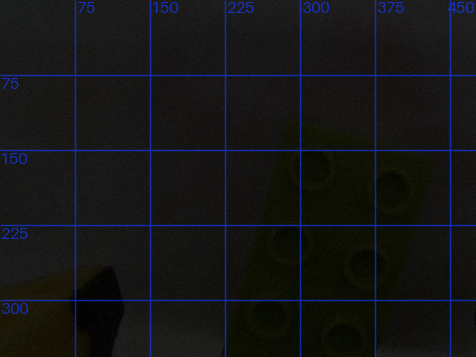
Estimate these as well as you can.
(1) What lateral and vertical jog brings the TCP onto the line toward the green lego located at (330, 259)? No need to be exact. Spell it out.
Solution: one centimetre to the right and one centimetre up
